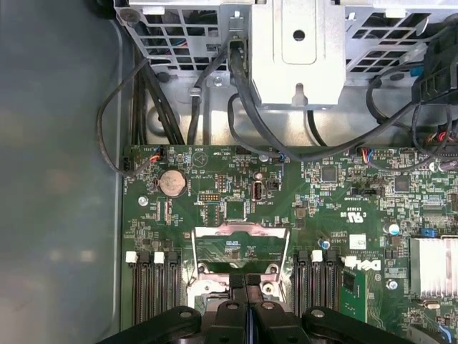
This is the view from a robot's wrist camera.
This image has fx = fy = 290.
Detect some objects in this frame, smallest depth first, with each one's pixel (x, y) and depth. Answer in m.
- perforated metal drive cage: [301, 53], 0.144 m
- black cable: [242, 82], 0.154 m
- black cable: [222, 56], 0.199 m
- silver heatsink: [434, 261], 0.210 m
- black cable: [380, 117], 0.212 m
- black cable: [416, 112], 0.215 m
- black memory slot: [330, 269], 0.215 m
- black memory slot: [318, 276], 0.216 m
- black memory slot: [174, 280], 0.216 m
- black memory slot: [304, 296], 0.216 m
- black memory slot: [160, 291], 0.217 m
- black memory slot: [151, 290], 0.217 m
- black cable: [431, 157], 0.219 m
- green motherboard: [338, 232], 0.221 m
- black cable: [310, 115], 0.229 m
- black cable: [152, 82], 0.230 m
- black cable: [164, 119], 0.233 m

